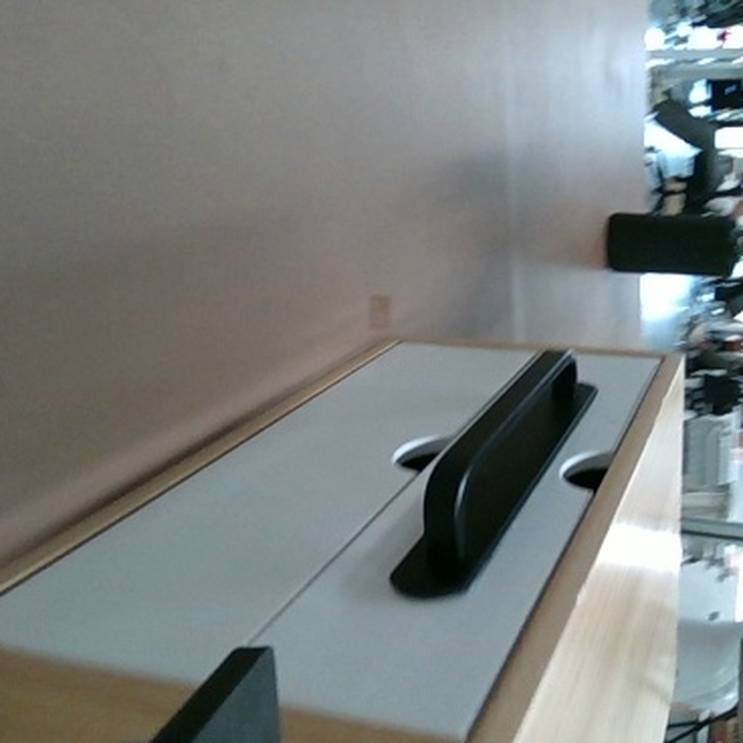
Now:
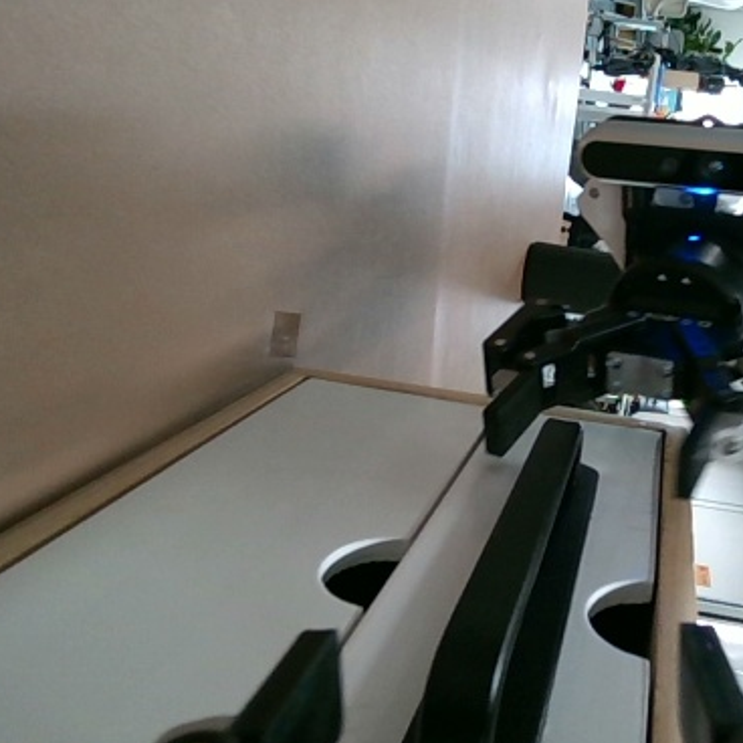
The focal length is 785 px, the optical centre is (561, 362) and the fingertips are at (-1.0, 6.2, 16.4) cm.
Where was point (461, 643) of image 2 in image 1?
[449, 464]
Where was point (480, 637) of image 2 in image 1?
[461, 462]
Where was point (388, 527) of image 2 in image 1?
[444, 429]
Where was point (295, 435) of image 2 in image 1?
[387, 379]
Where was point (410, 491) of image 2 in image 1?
[462, 408]
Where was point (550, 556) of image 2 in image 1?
[534, 432]
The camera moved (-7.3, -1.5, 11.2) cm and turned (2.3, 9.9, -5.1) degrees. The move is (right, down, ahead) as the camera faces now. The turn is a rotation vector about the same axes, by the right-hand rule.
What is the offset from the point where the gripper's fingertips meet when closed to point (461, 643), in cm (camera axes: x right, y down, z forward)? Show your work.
Match in image 1: (449, 464)
Lens distortion: small
Without the rotation = (449, 464) rotated by (-2.3, -9.9, 5.1) degrees = (294, 484)
Disparity in x = 294 - 461 = -167 px
Pixels from centre = 294 - 561 = -267 px
Depth = (focal length * move right - pixels from centre * move ahead) / disparity = (785 * (-7.3) - (-267) * 11.2) / (-167) = (-5730.5 - (-2990.4)) / (-167) = -2740.1 / (-167) = 16.4 cm
Right of the camera = (x - centre x) * depth / focal length = (461 - 561) * 16.4 / 785 = -2.1 cm
Down from the camera = (y - centre y) * depth / focal length = (643 - 362) * 16.4 / 785 = 5.9 cm
Offset = (right, down, depth) - fingertips = (-2.1, 5.9, 16.4) - (-1.0, 6.2, 16.4) = (-1.1, -0.3, 0.0) cm
Would closing now pinch that exact spot? yes
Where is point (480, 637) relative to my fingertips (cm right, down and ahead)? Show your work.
Match in image 1: (461, 462)
Lens distortion: small
Without the rotation = (461, 462) rotated by (-2.3, -9.9, 5.1) degrees = (307, 483)
Disparity in x = 307 - 480 = -173 px
Pixels from centre = 307 - 561 = -254 px
Depth = (focal length * move right - pixels from centre * move ahead) / disparity = (785 * (-7.3) - (-254) * 11.2) / (-173) = (-5730.5 - (-2844.8)) / (-173) = -2885.7 / (-173) = 16.7 cm
Right of the camera = (x - centre x) * depth / focal length = (480 - 561) * 16.7 / 785 = -1.7 cm
Down from the camera = (y - centre y) * depth / focal length = (637 - 362) * 16.7 / 785 = 5.9 cm
Offset = (right, down, depth) - fingertips = (-1.7, 5.9, 16.7) - (-1.0, 6.2, 16.4) = (-0.7, -0.3, 0.3) cm
Would closing now pinch that exact spot? yes
